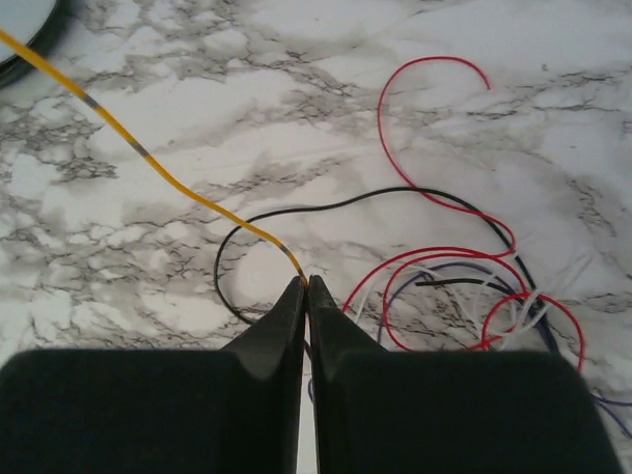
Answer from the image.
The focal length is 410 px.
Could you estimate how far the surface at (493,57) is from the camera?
10.9 inches
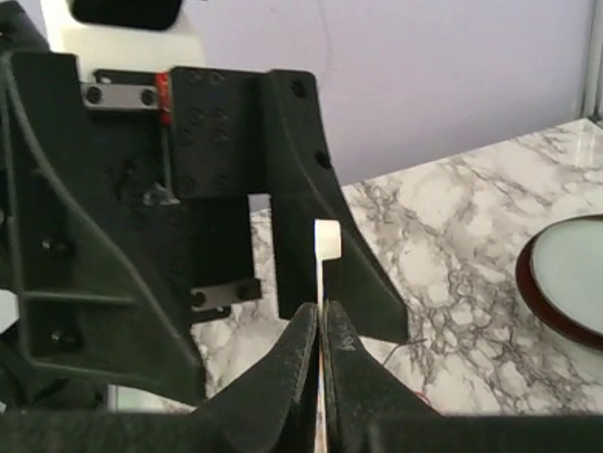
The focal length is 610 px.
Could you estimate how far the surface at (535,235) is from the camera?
25.9 inches
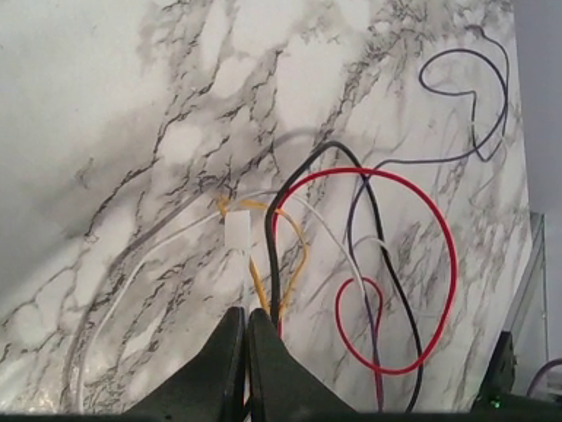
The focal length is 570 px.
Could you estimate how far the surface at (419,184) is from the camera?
14.9 inches
